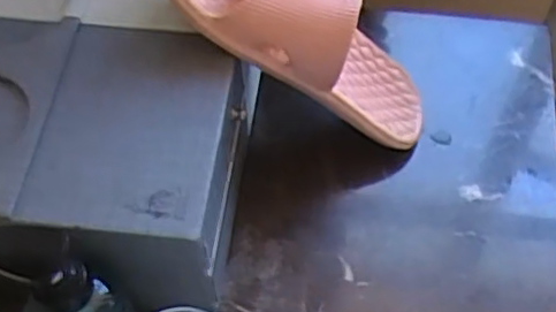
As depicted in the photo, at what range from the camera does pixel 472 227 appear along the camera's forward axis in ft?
1.981

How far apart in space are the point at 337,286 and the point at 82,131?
0.231 m

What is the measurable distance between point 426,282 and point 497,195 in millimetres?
105

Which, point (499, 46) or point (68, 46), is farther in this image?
point (499, 46)

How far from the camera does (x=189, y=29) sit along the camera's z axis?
0.546m

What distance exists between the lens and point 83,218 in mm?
462

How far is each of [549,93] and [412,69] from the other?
13.2cm

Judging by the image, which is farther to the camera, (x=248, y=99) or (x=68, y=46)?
(x=248, y=99)

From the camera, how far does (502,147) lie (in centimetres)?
64.9

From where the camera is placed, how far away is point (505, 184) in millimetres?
624

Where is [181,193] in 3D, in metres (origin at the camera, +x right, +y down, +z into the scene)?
(-0.062, 0.025, 0.469)

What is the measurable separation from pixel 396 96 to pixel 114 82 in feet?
0.826

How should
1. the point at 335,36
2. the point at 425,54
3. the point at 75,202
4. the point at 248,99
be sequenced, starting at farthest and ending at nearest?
the point at 425,54 → the point at 248,99 → the point at 335,36 → the point at 75,202

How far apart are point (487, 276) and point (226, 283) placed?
0.692 feet

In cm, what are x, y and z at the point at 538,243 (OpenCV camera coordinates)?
(21.4, 7.2, 58.9)

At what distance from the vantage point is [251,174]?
0.648 meters

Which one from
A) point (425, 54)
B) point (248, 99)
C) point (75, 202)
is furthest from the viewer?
point (425, 54)

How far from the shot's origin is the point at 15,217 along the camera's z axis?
1.519ft

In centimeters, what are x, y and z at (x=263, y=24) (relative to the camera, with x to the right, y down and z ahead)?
(-1.0, -9.2, 51.9)

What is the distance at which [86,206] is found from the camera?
1.529ft

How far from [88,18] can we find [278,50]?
0.483ft

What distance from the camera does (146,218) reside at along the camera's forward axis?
1.512 feet

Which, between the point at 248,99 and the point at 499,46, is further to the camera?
the point at 499,46
